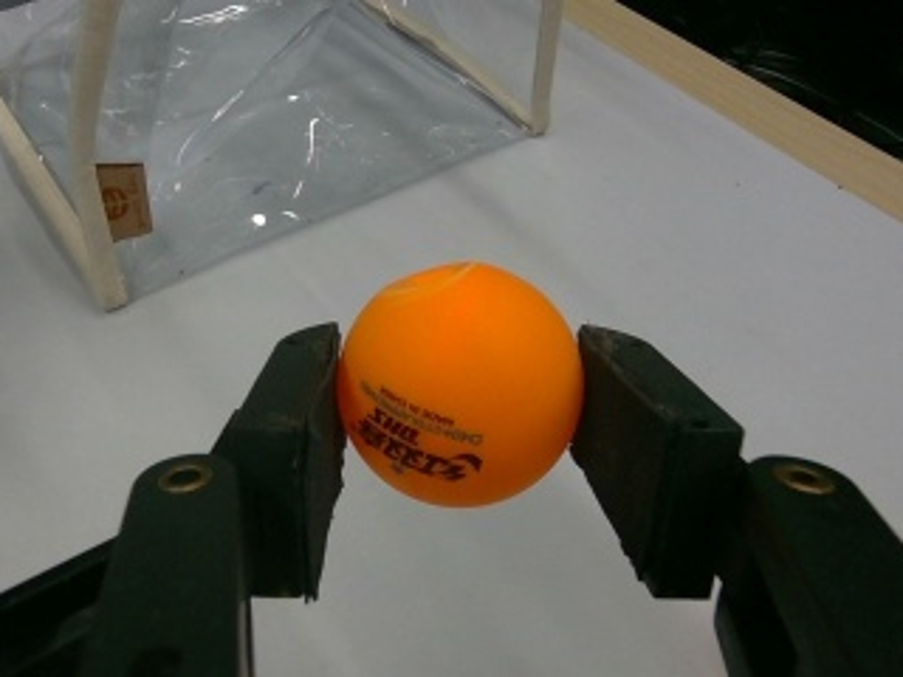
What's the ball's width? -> 3.3 cm
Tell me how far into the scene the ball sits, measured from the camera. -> 7.3 cm
